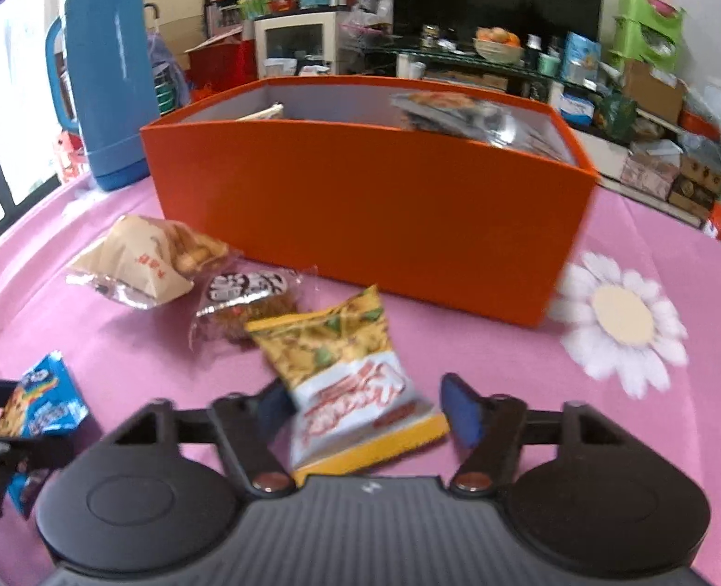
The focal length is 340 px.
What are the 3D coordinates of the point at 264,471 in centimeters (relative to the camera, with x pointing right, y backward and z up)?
(-1.9, -6.0, -3.5)

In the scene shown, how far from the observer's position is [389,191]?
0.159m

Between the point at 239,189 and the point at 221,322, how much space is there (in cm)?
8.1

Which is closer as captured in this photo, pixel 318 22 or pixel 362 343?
pixel 362 343

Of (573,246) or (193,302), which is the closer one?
(573,246)

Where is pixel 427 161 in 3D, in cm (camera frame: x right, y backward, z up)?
(2.9, -14.2, 5.7)

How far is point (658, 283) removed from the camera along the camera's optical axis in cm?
21.7

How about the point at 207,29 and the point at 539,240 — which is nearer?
the point at 539,240

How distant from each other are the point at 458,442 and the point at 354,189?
0.129 meters

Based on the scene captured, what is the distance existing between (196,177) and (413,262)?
14.7cm

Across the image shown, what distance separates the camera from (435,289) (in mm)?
193

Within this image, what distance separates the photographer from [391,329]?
19.1cm

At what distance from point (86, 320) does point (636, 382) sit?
372 mm

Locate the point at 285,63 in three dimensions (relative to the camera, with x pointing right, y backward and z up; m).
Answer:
(-0.386, -1.419, 1.140)

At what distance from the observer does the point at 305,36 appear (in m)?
1.358

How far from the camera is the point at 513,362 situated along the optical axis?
17.2 centimetres

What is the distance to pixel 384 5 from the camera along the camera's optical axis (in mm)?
1329

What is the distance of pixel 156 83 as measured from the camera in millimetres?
1035

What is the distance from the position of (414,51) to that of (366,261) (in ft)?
4.734

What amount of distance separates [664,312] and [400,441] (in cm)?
23.4

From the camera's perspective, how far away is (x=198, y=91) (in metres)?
1.525

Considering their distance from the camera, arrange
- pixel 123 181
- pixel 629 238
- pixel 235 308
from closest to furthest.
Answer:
pixel 235 308
pixel 629 238
pixel 123 181

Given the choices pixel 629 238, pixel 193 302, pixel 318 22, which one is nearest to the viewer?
pixel 193 302
